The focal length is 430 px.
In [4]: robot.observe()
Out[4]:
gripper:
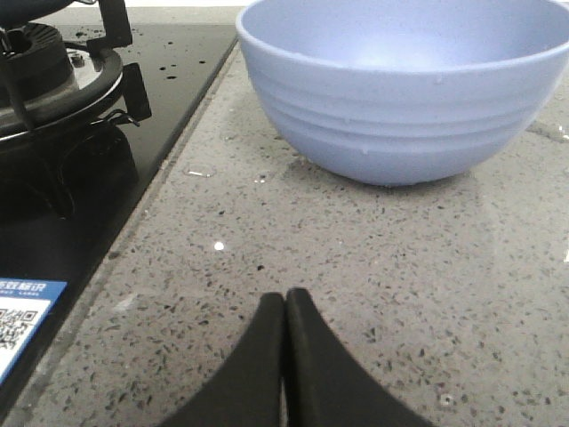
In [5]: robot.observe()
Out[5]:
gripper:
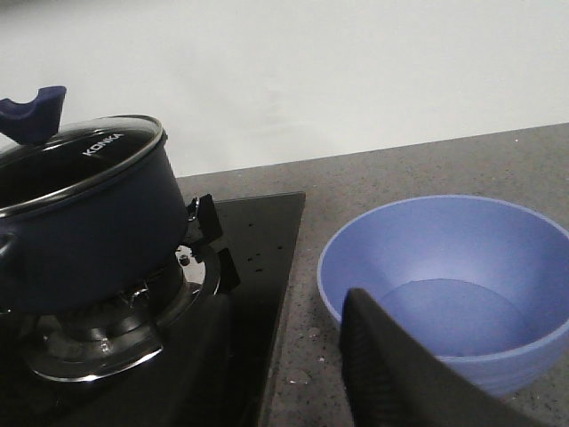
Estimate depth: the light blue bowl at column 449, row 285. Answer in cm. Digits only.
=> 32.9
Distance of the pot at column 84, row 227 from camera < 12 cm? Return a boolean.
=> False
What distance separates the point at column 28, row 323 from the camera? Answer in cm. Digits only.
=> 39.5
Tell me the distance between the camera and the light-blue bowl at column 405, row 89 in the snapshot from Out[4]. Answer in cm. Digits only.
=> 14.6
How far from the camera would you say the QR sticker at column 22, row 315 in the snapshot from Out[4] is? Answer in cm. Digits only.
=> 15.7
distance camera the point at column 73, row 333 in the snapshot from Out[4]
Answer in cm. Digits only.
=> 15.4
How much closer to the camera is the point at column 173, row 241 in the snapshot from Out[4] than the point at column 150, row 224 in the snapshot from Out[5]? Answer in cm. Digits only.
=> 12.8
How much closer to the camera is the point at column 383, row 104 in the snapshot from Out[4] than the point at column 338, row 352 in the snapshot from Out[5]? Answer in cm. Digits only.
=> 15.9
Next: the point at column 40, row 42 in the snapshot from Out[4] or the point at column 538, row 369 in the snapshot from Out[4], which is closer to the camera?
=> point at column 538, row 369 in the snapshot from Out[4]
